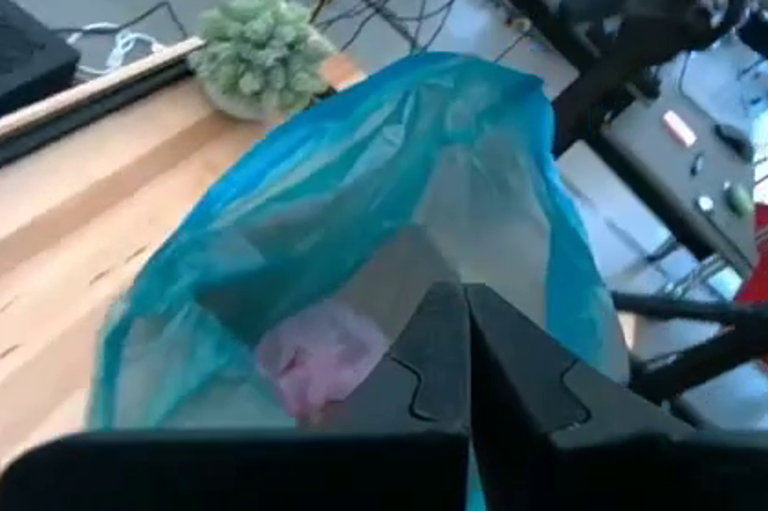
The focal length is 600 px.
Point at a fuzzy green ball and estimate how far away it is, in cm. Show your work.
Pixel: (255, 65)
Edges: (204, 88), (306, 22)
Size in the image = √((306 − 204)² + (88 − 22)²) = 121 px
True size ≈ 13.2 cm
Distance = focal length × true size ÷ size in the image = 600 × 13.2 ÷ 121 = 65.5 cm
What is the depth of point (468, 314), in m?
0.090
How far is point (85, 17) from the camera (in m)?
1.719
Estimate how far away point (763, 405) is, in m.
2.518
